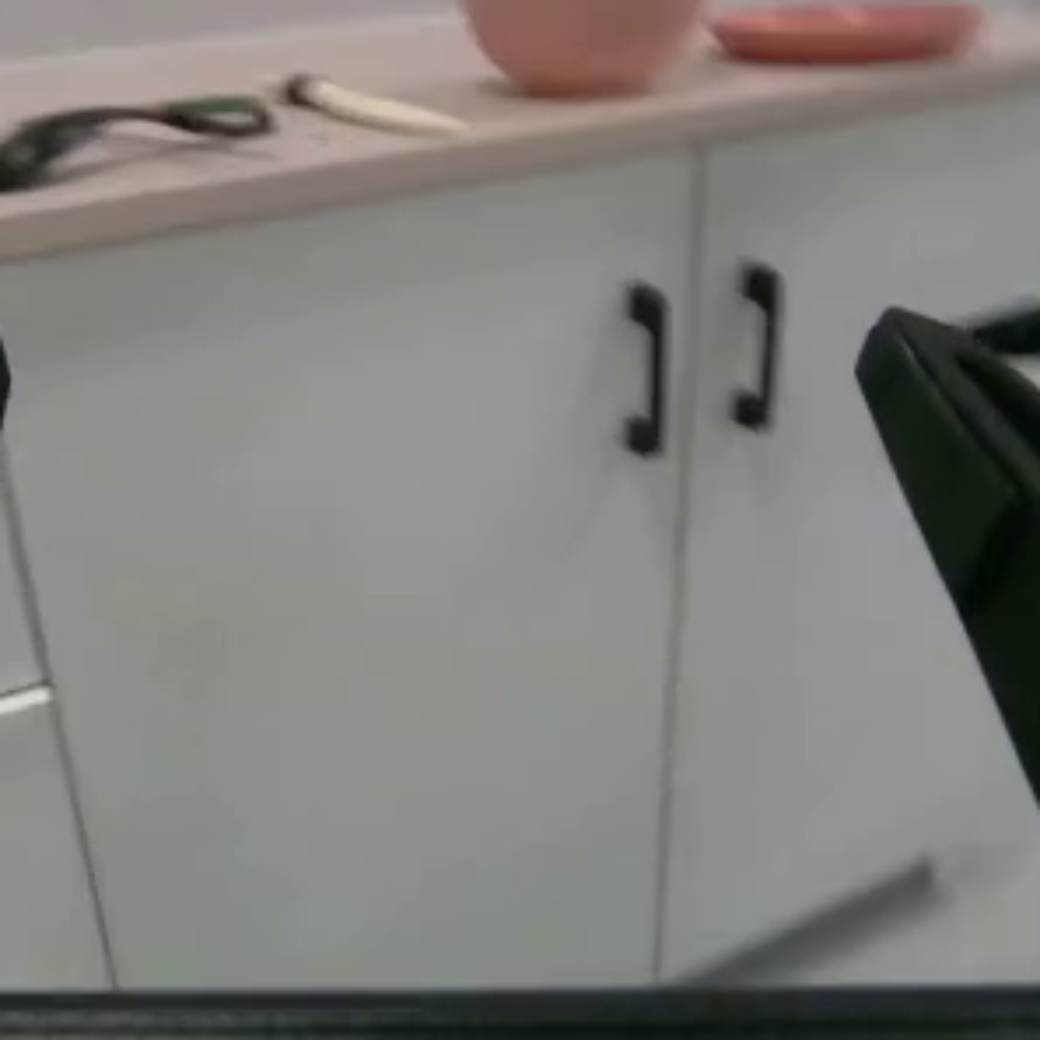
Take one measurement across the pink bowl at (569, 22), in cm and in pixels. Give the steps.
Actual size ≈ 12.8 cm
Edges: (470, 22), (695, 22)
Apparent size = 695 − 470 = 225 px
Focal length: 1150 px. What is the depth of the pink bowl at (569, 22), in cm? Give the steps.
Distance from the camera = focal length × actual size ÷ apparent size = 1150 × 12.8 ÷ 225 = 65.4 cm
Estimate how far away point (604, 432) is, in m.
0.685
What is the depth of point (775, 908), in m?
0.931
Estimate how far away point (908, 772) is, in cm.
94.2
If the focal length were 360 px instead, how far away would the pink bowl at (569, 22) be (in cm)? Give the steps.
Distance from the camera = focal length × actual size ÷ apparent size = 360 × 12.8 ÷ 225 = 20.5 cm
